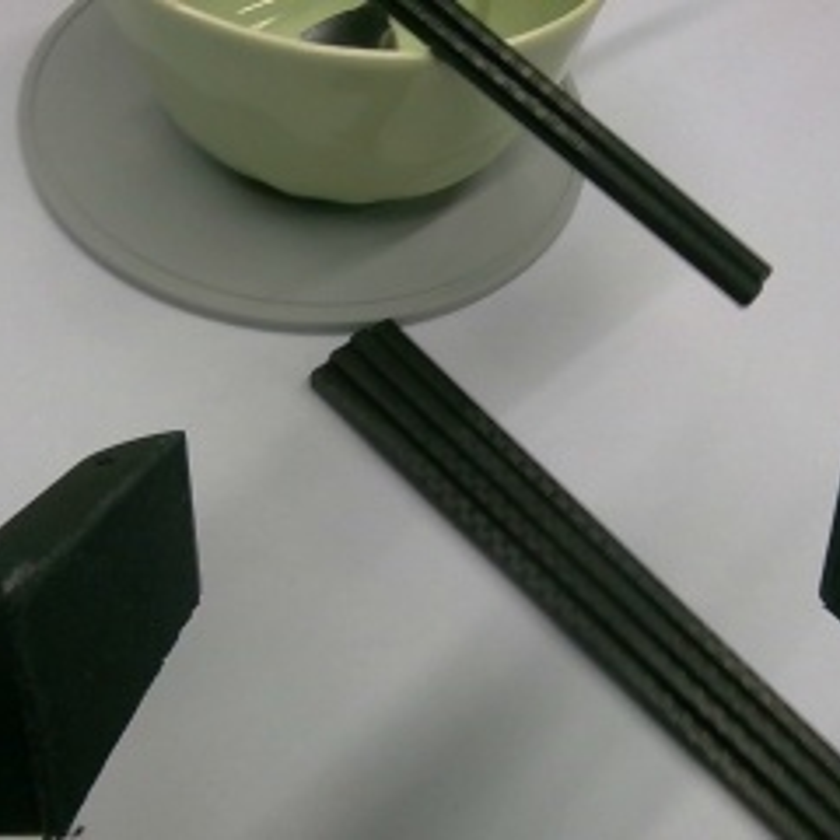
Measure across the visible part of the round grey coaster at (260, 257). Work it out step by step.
Actual size ≈ 13.8 cm
Edge pixels: (21, 118), (515, 274)
Apparent size = √((515 - 21)² + (274 - 118)²) = 518 px
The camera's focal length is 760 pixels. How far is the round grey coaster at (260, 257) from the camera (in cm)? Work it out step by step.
Distance = focal length · actual size / apparent size = 760 · 13.8 / 518 = 20.2 cm
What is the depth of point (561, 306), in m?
0.199
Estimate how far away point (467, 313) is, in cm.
19.4
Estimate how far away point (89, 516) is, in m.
0.071
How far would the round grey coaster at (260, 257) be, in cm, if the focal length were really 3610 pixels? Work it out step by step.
Distance = focal length · actual size / apparent size = 3610 · 13.8 / 518 = 96.2 cm
